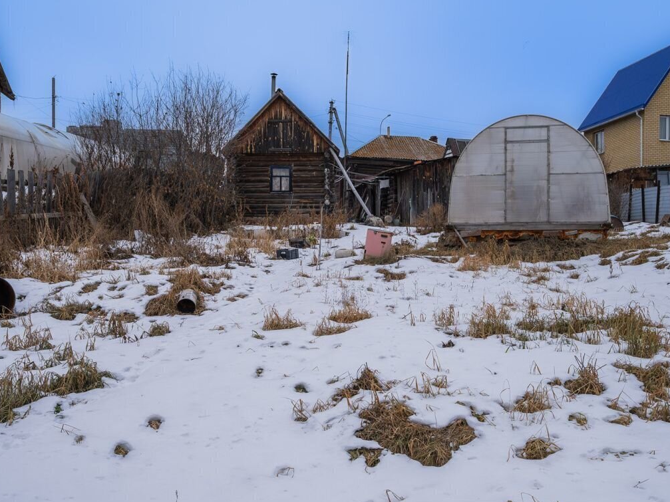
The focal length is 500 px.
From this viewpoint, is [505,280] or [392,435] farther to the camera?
[505,280]

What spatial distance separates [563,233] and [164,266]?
8.85m

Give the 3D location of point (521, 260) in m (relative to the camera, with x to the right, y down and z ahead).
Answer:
(3.78, 0.19, 10.02)

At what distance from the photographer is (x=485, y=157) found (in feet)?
39.5

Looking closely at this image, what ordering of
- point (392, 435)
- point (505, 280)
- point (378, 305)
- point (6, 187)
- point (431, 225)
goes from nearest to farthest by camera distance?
1. point (392, 435)
2. point (378, 305)
3. point (505, 280)
4. point (6, 187)
5. point (431, 225)

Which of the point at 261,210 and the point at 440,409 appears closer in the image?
the point at 440,409

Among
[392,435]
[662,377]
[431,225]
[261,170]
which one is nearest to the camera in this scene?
[392,435]

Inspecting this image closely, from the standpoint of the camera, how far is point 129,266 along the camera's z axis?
8.73 m

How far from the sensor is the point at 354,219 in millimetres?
22916

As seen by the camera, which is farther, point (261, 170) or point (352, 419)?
point (261, 170)

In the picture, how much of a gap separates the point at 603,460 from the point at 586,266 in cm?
743

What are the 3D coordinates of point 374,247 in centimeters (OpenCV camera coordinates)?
(82, -7, 1014)

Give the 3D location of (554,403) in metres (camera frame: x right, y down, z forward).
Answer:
(1.49, 1.04, 3.36)

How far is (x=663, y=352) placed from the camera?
4.32m

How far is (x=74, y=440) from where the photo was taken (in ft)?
10.1

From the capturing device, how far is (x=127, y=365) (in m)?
4.47

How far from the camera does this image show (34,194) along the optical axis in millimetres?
10054

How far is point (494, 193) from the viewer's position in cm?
1186

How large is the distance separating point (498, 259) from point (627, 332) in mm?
4993

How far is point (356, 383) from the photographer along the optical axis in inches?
149

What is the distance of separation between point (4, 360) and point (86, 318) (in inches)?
61.7

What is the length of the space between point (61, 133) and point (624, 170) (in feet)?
73.3

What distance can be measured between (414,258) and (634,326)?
5.27 meters
